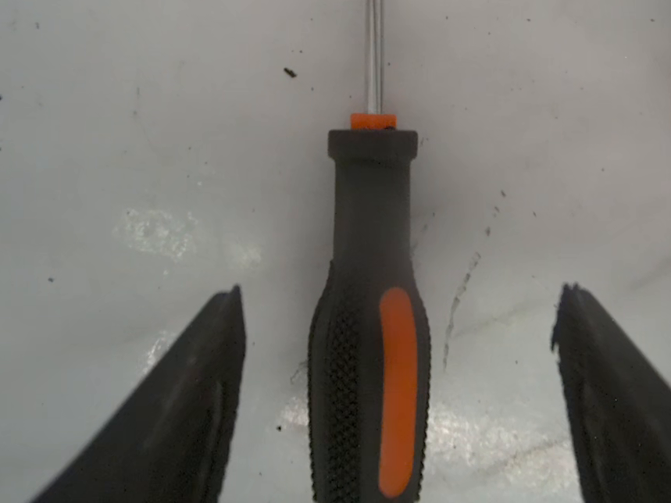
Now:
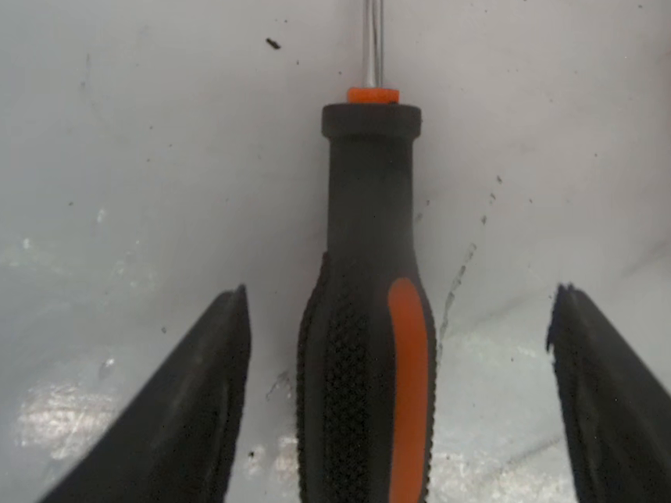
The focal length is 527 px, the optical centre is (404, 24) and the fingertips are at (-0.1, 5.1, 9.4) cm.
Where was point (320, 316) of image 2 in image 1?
[323, 318]
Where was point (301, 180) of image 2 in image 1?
[315, 194]
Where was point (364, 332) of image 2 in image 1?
[357, 335]
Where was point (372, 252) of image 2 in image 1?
[369, 264]
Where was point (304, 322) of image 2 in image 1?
[313, 321]
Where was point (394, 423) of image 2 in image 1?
[384, 419]
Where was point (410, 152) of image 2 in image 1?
[407, 173]
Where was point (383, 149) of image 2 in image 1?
[382, 170]
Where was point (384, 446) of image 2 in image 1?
[374, 438]
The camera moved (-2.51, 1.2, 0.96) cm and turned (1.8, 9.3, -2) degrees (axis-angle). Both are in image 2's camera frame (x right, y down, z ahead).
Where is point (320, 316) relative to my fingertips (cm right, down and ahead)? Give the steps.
In image 1: (323, 318)
Lens distortion: small
Without the rotation = (323, 318) rotated by (-1.8, -9.3, 2) degrees = (219, 348)
Parallax in x = 219 - 320 = -101 px
Pixels from centre = 219 - 404 = -185 px
Depth = (focal length * move right - pixels from centre * move ahead) / parallax = (527 * (-2.51) - (-185) * 0.96) / (-101) = (-1322.77 - (-177.6)) / (-101) = -1145.17 / (-101) = 11.3 cm
Right of the camera: about -1.8 cm
Down from the camera: about 5.9 cm
From the fingertips = (right, down, depth) - fingertips = (-1.8, 5.9, 11.3) - (-0.1, 5.1, 9.4) = (-1.7, 0.8, 1.9) cm
Between the fingers? maybe
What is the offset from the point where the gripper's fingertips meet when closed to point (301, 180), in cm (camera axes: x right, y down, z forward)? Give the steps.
In image 1: (315, 194)
Lens distortion: small
Without the rotation = (315, 194) rotated by (-1.8, -9.3, 2) degrees = (216, 215)
Parallax in x = 216 - 301 = -85 px
Pixels from centre = 216 - 404 = -188 px
Depth = (focal length * move right - pixels from centre * move ahead) / parallax = (527 * (-2.51) - (-188) * 0.96) / (-85) = (-1322.77 - (-180.48)) / (-85) = -1142.29 / (-85) = 13.4 cm
Right of the camera: about -2.6 cm
Down from the camera: about 3.7 cm
From the fingertips = (right, down, depth) - fingertips = (-2.6, 3.7, 13.4) - (-0.1, 5.1, 9.4) = (-2.5, -1.4, 4.0) cm
Between the fingers? no
